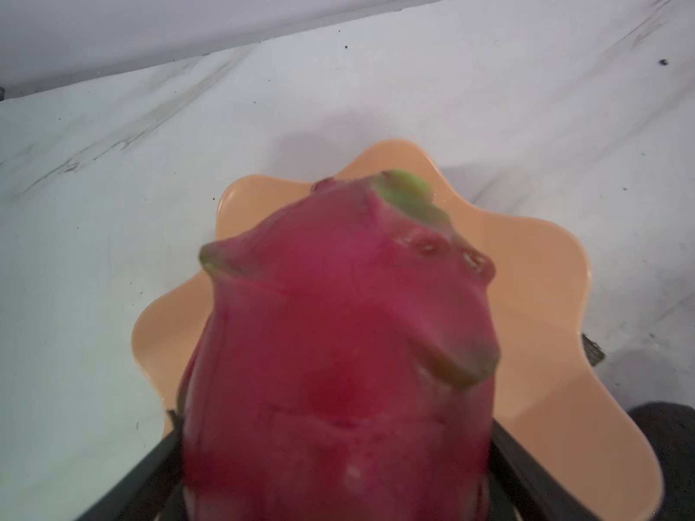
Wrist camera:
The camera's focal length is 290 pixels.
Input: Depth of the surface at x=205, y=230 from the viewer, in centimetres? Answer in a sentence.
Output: The surface at x=205, y=230 is at a depth of 24.8cm.
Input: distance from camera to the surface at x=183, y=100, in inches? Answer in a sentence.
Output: From the viewpoint of this photo, the surface at x=183, y=100 is 11.0in away.
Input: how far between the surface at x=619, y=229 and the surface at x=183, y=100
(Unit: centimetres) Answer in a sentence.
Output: Between the surface at x=619, y=229 and the surface at x=183, y=100, the distance is 37.7cm.
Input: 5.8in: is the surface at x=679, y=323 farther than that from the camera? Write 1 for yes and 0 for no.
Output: 1
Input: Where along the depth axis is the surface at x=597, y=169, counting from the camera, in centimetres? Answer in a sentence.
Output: The estimated depth of the surface at x=597, y=169 from the camera is 21.2cm.
